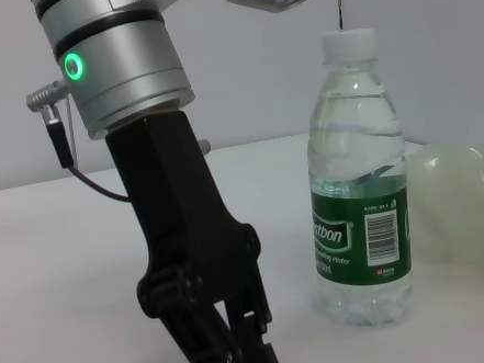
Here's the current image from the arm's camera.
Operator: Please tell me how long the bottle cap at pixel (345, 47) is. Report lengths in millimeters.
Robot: Approximately 32 mm.
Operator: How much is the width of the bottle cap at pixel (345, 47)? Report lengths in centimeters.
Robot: About 1.9 cm, judging by the image.
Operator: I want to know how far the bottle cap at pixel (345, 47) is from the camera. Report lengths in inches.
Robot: Its depth is about 15.4 in.
